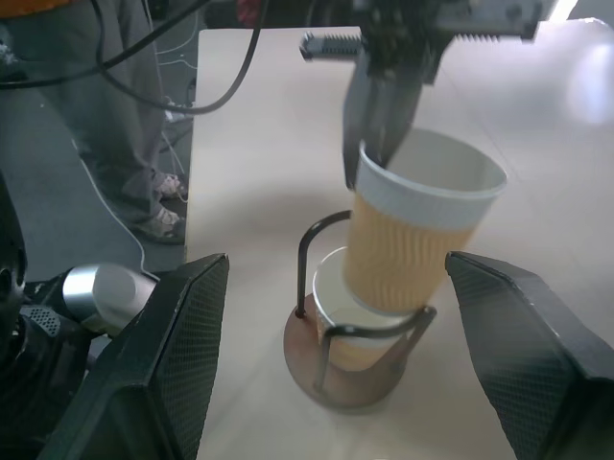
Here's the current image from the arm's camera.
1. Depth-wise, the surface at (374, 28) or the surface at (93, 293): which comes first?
the surface at (374, 28)
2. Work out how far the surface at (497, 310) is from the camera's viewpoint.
approx. 0.078 metres
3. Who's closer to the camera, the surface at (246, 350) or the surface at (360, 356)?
the surface at (360, 356)
